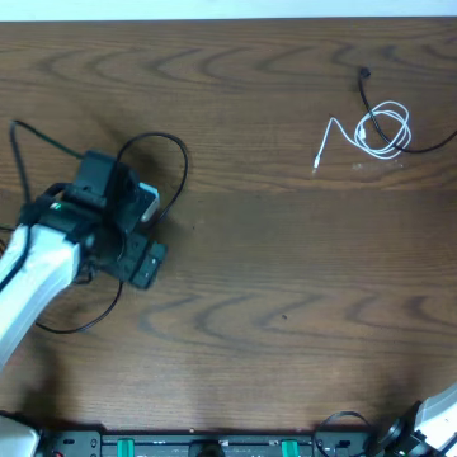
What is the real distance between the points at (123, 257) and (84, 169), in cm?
14.9
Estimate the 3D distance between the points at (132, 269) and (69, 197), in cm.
14.7
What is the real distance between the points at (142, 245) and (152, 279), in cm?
4.8
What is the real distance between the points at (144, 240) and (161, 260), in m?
0.039
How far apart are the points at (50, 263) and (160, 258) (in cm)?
25.0
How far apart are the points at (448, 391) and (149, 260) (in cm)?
38.6
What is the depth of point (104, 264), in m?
0.727
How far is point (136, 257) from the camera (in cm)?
74.4
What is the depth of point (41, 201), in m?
0.594
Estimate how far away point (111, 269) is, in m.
0.752
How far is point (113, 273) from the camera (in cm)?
75.0
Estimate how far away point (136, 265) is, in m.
0.742
